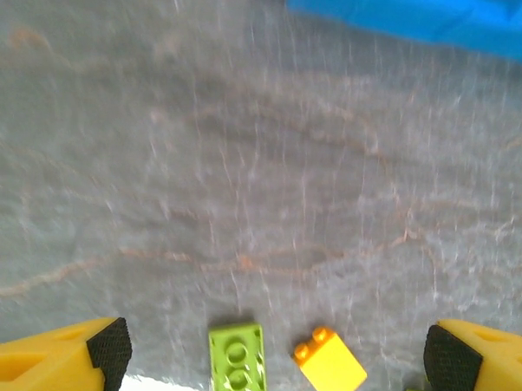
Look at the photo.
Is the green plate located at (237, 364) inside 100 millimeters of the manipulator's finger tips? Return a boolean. False
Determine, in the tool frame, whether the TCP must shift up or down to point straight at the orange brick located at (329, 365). Down.
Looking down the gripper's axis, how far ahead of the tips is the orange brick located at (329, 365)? About 3.2 inches.
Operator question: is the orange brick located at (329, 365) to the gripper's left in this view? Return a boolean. False
